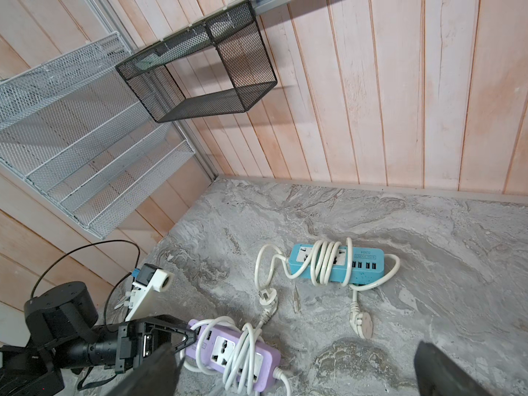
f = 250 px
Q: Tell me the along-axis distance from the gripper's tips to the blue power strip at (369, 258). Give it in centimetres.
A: 28.0 cm
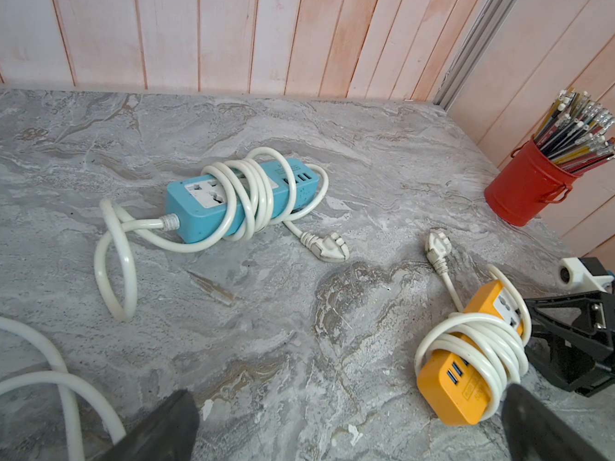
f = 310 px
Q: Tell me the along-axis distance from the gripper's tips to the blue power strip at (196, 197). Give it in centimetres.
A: 18.1 cm
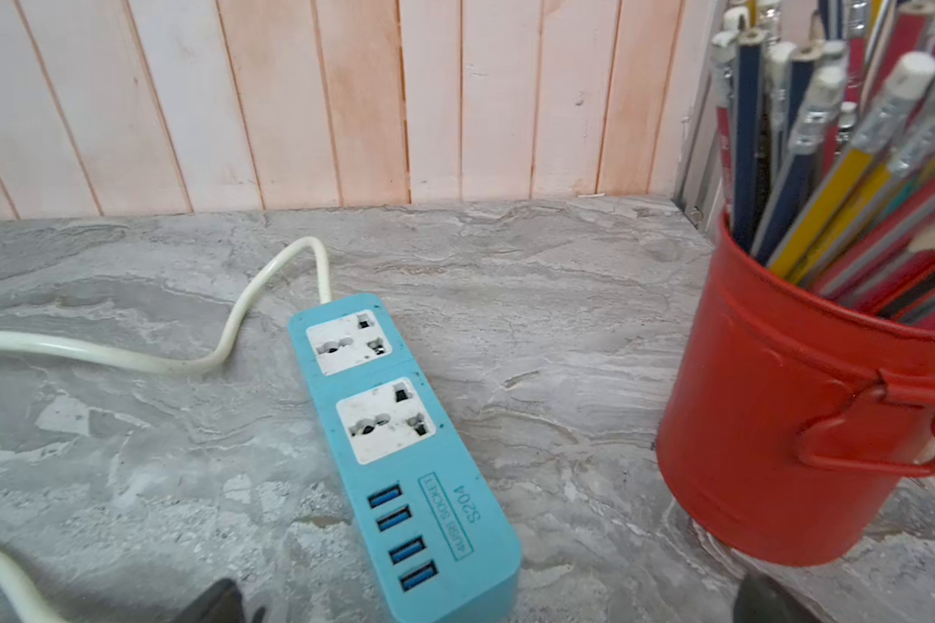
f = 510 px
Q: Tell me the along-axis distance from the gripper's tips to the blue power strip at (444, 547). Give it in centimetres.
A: 6.6 cm
